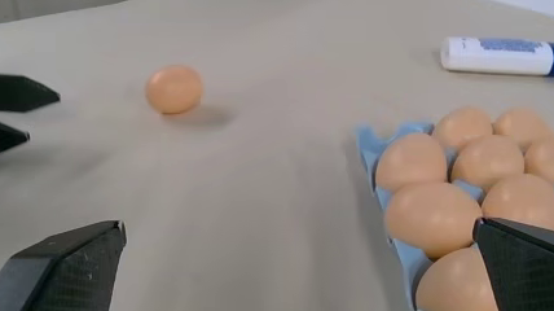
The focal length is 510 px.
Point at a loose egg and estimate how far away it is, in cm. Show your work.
Pixel: (176, 88)
Edge pixels: (145, 90), (202, 90)
Apparent size = 202 − 145 = 57 px
Actual size ≈ 4.8 cm
Depth = focal length × actual size / apparent size = 510 × 4.8 / 57 = 42.9 cm
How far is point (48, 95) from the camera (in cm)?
40.6
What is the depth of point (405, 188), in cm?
28.0
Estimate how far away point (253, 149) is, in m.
0.401
